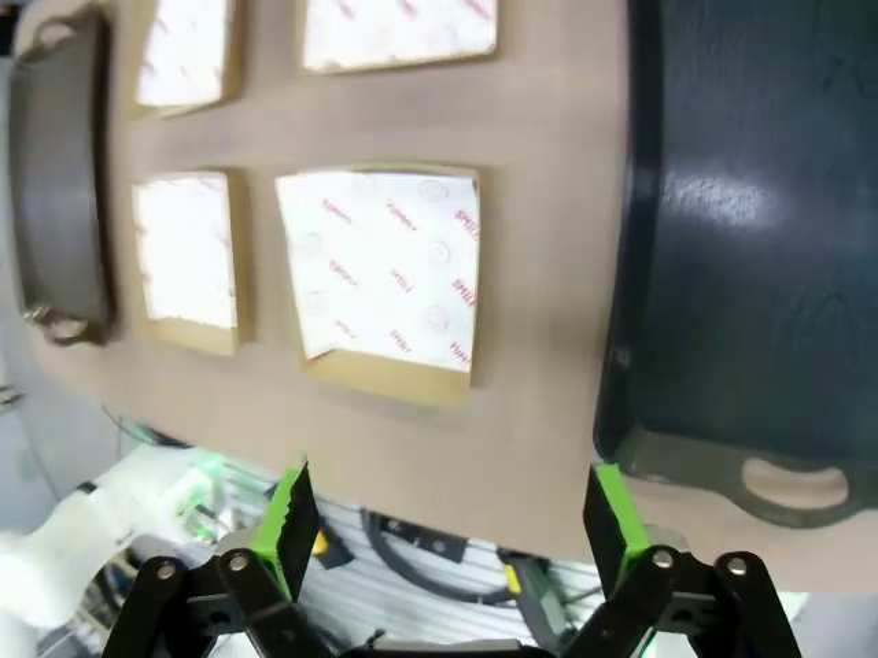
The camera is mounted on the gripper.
**Question:** Does the paper-lined box near column 390, row 280 have a width larger than 0.067 m? Write 1 for yes and 0 for no.
**Answer:** 1

**Question:** What is the true 3D distance from the paper-lined box near column 390, row 280 to the black tray near column 746, row 246?
**Answer:** 0.224 m

**Question:** Depth of the paper-lined box near column 390, row 280 from the viewer?
**Answer:** 0.330 m

**Question:** Say the depth of the black tray near column 746, row 246.
**Answer:** 0.234 m

